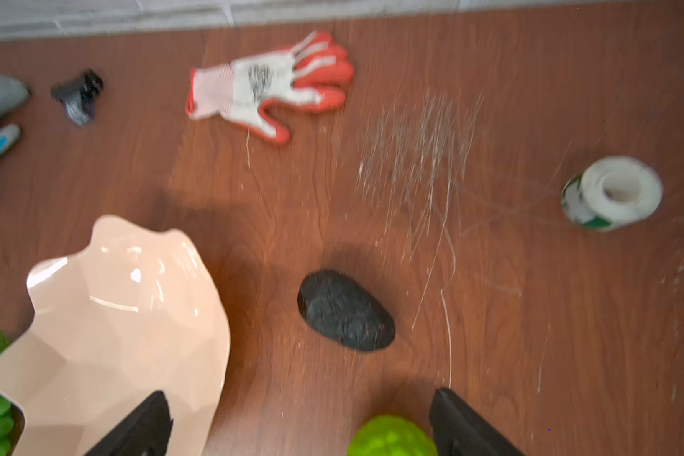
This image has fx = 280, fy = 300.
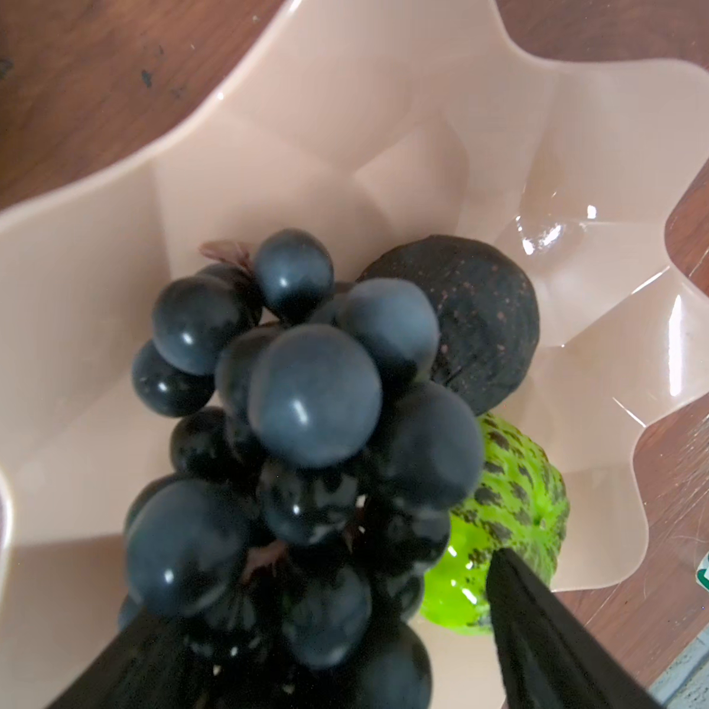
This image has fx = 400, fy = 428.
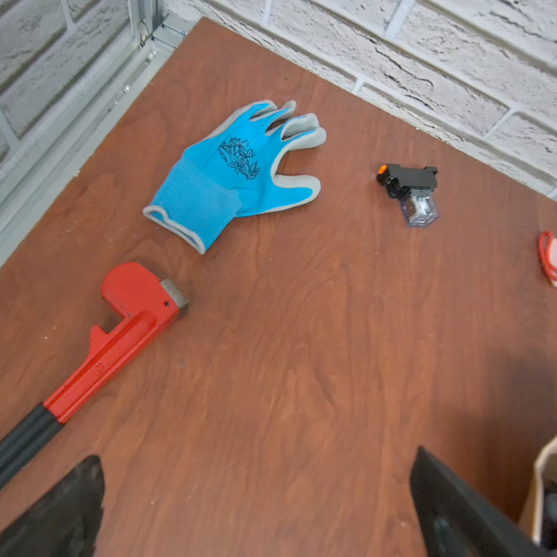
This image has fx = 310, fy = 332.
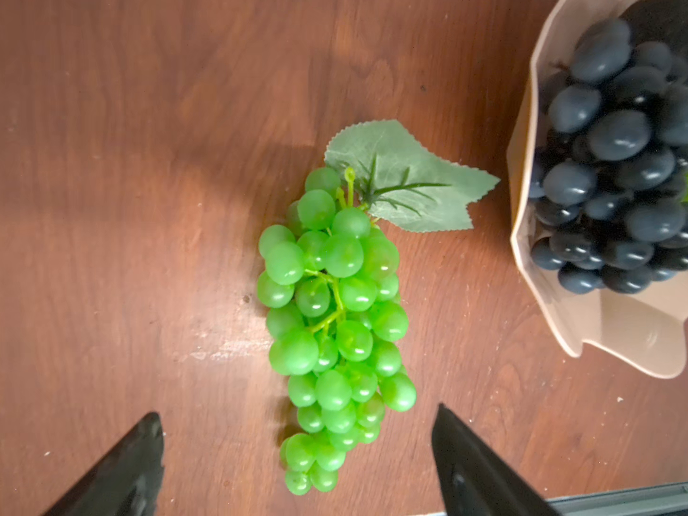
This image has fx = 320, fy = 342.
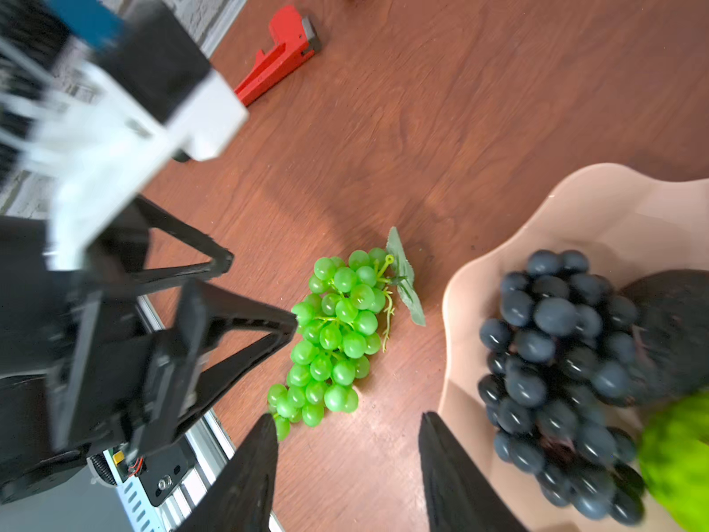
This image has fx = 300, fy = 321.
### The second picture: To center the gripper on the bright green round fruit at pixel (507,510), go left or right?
right

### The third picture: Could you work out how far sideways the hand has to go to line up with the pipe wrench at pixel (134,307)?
left by 9.6 centimeters

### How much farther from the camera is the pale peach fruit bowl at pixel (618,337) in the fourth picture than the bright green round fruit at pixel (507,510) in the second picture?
6.4 centimeters

